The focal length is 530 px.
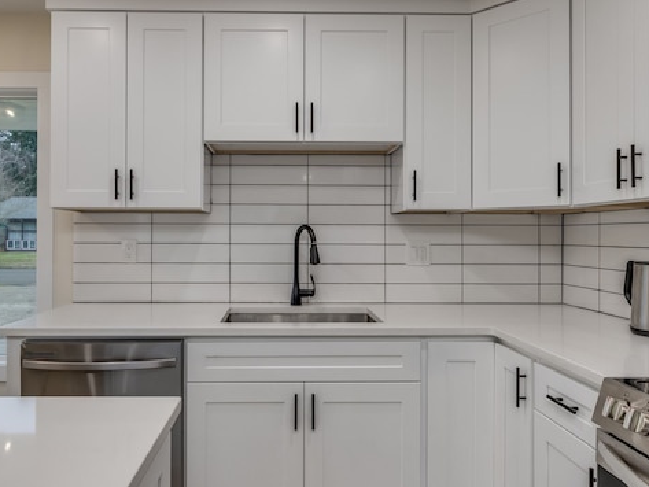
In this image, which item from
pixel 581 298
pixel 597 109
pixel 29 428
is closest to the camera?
pixel 29 428

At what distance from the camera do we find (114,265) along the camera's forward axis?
8.56ft

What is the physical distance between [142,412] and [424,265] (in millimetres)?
1907

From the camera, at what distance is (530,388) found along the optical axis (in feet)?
6.03

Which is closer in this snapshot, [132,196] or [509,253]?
[132,196]

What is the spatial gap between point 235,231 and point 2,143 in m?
1.32

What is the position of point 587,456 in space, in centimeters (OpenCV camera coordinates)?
(70, 57, 149)

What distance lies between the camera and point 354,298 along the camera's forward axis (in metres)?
2.70

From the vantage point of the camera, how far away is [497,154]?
233 centimetres

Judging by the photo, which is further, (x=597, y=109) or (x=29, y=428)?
(x=597, y=109)

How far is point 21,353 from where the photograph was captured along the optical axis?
1.97m

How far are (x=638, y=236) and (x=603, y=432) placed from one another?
1124 mm

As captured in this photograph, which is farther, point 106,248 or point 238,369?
point 106,248

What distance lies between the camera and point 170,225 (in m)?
2.62

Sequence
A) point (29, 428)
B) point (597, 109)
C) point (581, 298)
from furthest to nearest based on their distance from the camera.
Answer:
point (581, 298) → point (597, 109) → point (29, 428)

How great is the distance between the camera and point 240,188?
8.65 ft

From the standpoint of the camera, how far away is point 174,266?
103 inches

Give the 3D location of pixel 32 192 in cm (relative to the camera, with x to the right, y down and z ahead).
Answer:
(-153, -27, 270)

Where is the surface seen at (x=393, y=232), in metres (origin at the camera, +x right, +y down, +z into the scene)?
(0.34, -0.06, 2.71)

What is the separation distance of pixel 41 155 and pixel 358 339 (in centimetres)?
182

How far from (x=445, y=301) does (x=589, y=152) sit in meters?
1.03

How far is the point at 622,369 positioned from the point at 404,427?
34.3 inches

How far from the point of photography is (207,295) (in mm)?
2641
